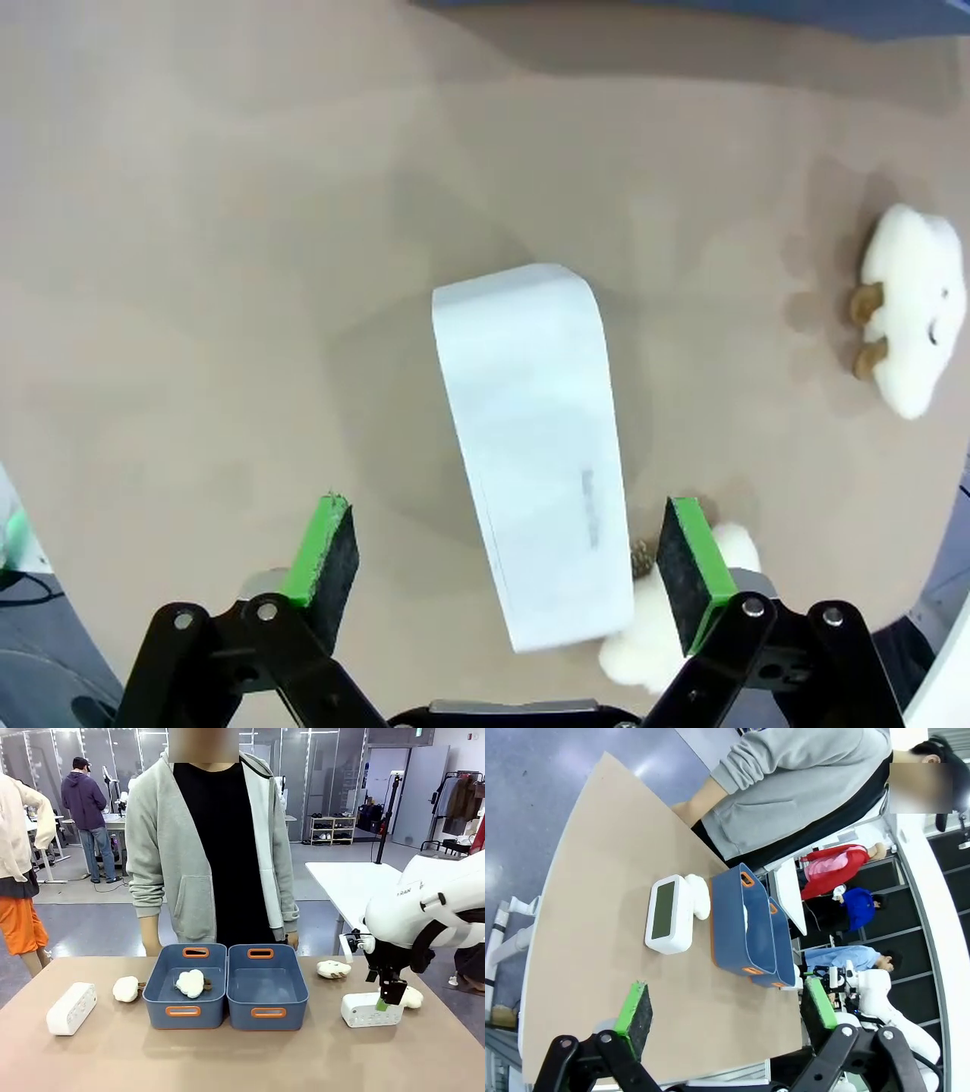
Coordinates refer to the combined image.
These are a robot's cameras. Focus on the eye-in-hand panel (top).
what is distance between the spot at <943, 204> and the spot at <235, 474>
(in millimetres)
368 mm.
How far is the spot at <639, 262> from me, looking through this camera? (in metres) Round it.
0.20 m.
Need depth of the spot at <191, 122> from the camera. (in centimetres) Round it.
18 cm.
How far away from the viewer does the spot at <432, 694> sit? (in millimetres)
265 mm.
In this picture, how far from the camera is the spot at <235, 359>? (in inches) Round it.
8 in.
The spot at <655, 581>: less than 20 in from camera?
Yep.
